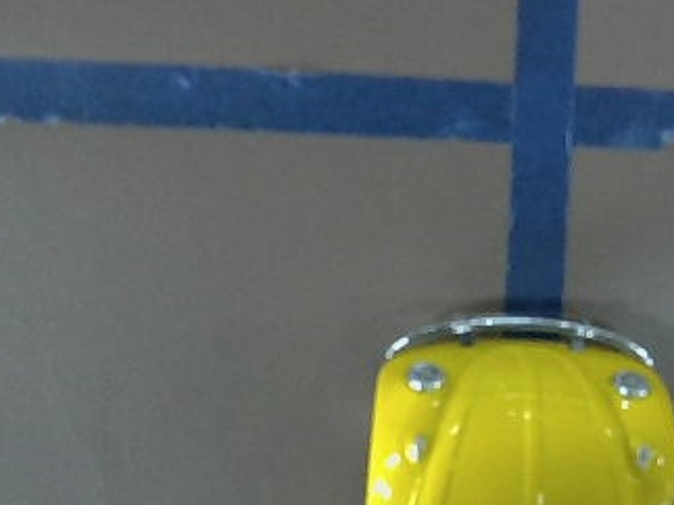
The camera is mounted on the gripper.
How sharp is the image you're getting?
Somewhat blurry and grainy.
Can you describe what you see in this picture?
A shiny yellow toy car with a silver bumper sits on a plain brownish-grey surface marked with crossing strips of blue tape.
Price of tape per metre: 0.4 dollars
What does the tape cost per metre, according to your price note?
The tape costs 0.4 dollars per metre.
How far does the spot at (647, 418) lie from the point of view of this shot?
about 142 millimetres
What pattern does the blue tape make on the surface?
The strips of blue tape cross each other at roughly a right angle.
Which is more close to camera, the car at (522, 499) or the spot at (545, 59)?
the car at (522, 499)
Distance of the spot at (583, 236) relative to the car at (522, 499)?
about 48 millimetres
